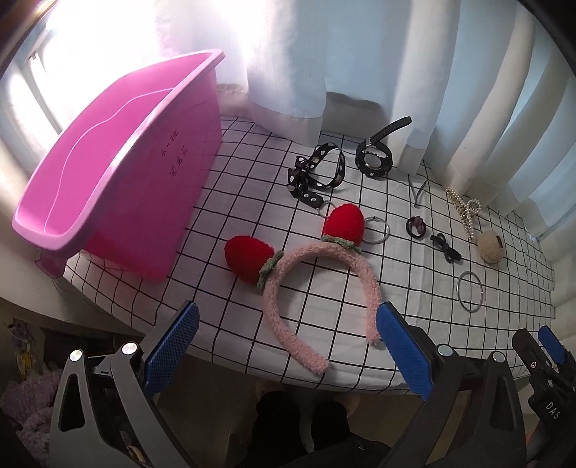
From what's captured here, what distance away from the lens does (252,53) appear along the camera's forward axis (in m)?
0.257

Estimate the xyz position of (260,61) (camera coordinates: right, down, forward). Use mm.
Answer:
(-44, -280, 261)

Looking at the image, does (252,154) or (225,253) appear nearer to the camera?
(225,253)

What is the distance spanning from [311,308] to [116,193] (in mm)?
249

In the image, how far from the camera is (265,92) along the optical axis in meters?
0.314

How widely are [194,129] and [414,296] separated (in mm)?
389

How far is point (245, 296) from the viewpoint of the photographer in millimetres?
274

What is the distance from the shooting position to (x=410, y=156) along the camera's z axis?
330 millimetres

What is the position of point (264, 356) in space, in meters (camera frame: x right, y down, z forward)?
(-0.029, 0.142, 0.242)

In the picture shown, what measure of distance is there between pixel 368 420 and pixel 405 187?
1.022 m

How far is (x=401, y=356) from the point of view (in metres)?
0.078

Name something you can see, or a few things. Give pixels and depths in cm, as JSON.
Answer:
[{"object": "white black-grid tablecloth", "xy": [230, 180], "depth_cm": 35.3}, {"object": "pink plastic tub", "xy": [118, 154], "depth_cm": 12.9}]

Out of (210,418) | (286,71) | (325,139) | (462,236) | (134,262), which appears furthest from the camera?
(210,418)

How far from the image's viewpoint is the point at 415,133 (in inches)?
11.29

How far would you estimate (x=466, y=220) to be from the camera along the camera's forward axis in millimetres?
320

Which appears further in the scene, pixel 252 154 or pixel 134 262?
pixel 252 154

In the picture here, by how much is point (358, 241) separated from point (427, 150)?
0.302 metres

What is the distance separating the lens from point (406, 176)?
1.214 feet
